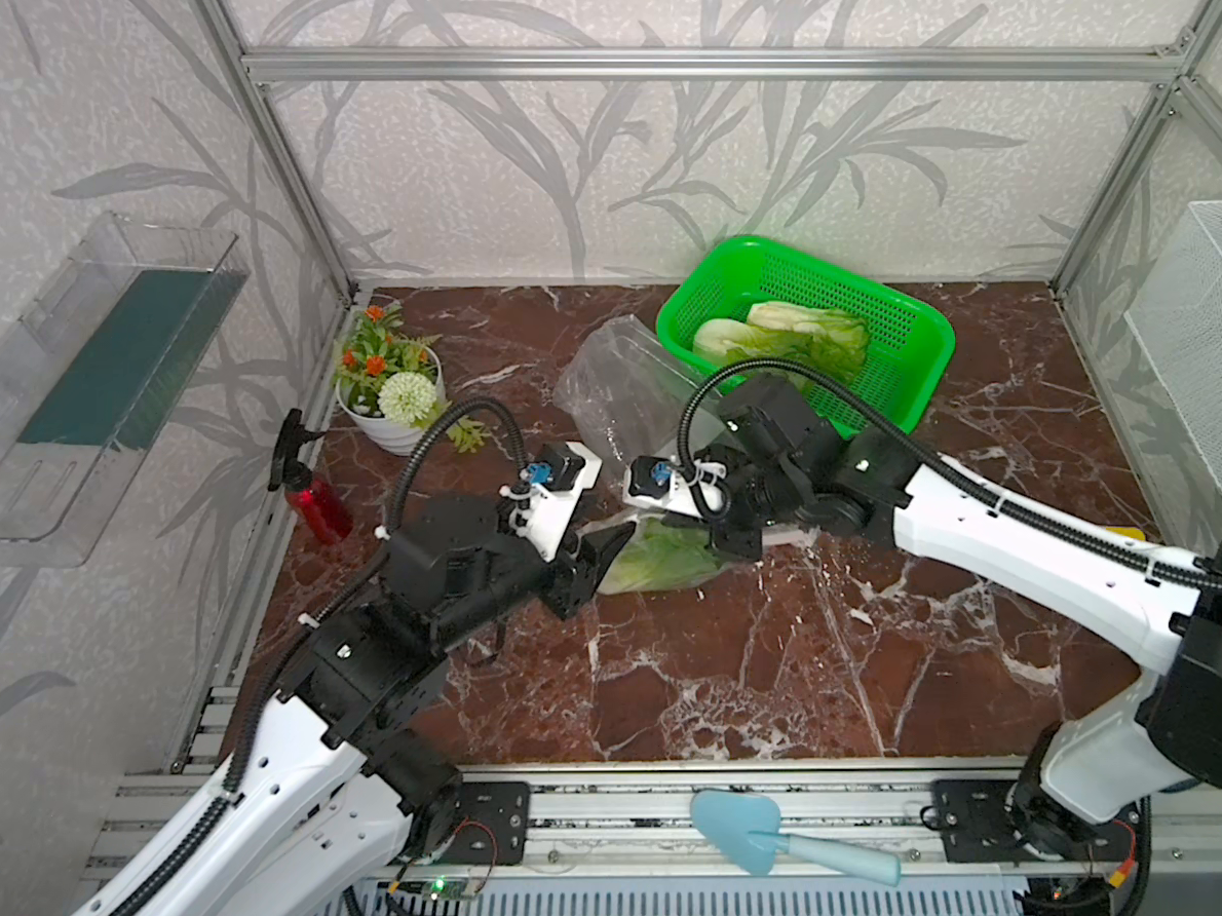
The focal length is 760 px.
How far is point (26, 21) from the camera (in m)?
0.67
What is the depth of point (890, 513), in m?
0.53
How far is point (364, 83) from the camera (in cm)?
99.6
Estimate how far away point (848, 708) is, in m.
0.82
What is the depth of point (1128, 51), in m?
0.96
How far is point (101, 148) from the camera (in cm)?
75.5
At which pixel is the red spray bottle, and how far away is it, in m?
(328, 519), 0.916 m
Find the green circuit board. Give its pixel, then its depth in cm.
(432, 888), 71.7 cm
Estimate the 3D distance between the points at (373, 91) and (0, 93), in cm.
42.4
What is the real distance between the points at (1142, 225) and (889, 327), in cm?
38.5
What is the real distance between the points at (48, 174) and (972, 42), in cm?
101.8
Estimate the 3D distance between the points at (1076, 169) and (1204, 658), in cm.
88.1
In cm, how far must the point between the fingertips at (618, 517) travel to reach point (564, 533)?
10.5
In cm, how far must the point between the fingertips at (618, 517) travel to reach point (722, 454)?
11.3
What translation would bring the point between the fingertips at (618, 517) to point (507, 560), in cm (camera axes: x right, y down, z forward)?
-8.1, 1.1, -10.6
